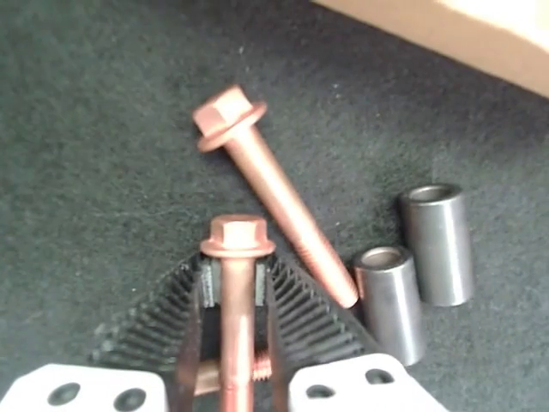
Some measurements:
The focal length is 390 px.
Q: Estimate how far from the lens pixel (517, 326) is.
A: Looks like 6 inches.
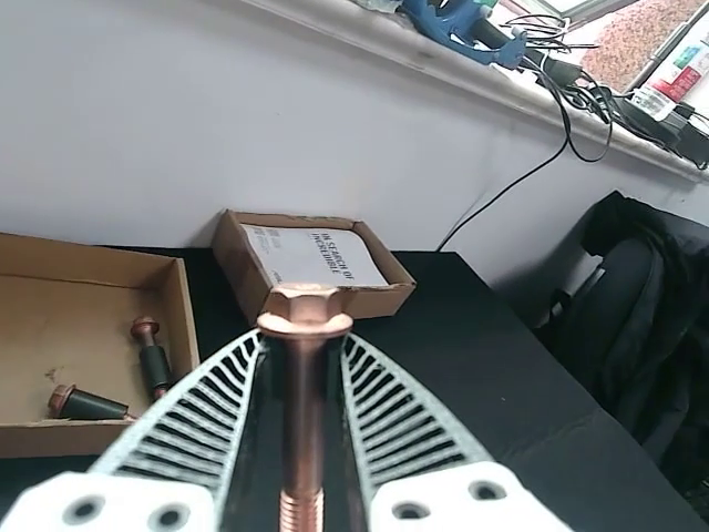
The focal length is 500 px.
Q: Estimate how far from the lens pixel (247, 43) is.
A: Looks like 16 inches.
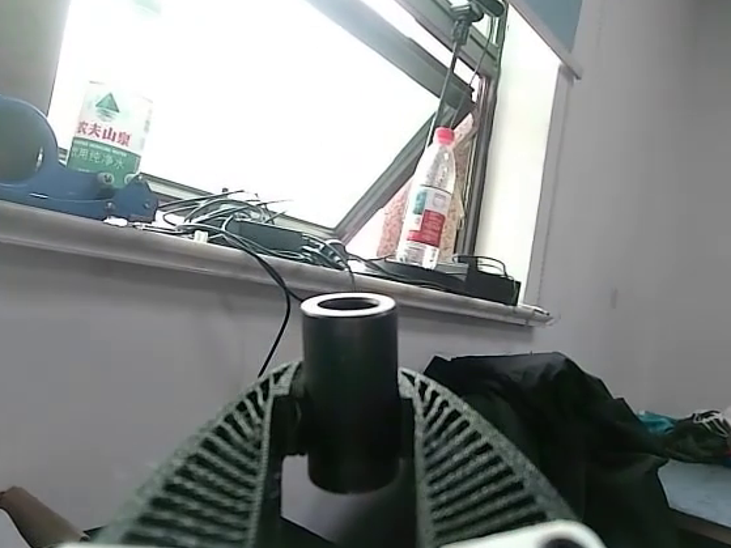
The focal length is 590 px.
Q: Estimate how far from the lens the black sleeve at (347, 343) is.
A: Looks like 5 inches.
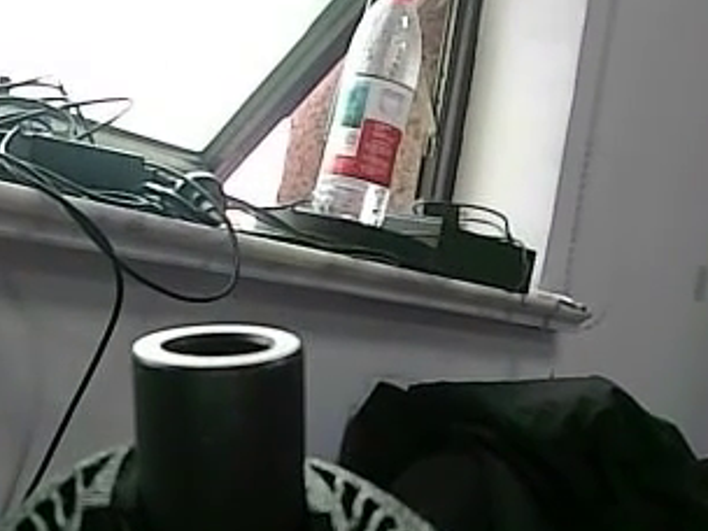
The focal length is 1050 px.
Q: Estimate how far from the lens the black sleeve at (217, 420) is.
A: Looks like 4 inches.
